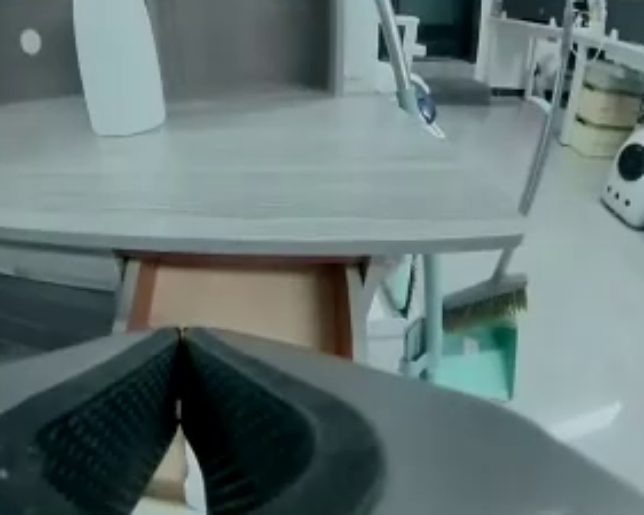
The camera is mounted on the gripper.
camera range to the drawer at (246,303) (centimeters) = 33.2
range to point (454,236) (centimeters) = 22.6
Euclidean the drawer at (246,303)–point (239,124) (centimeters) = 19.2
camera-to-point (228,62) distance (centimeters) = 50.6
